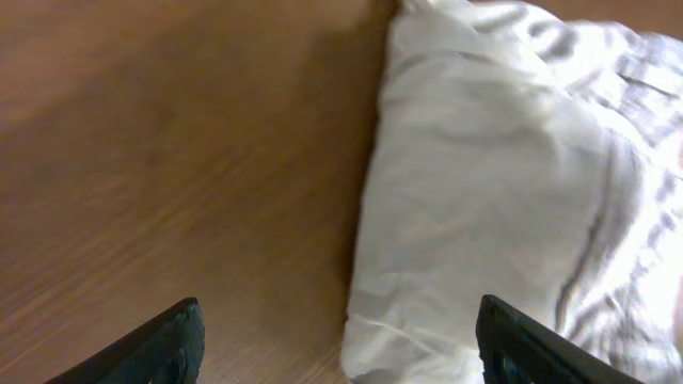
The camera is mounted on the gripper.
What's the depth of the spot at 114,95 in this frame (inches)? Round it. 8 in
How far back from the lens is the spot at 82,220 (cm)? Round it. 20 cm
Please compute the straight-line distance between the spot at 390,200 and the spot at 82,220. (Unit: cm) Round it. 19 cm
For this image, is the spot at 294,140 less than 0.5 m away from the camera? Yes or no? yes
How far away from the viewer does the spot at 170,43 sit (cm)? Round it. 21 cm
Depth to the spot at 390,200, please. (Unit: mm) 232 mm
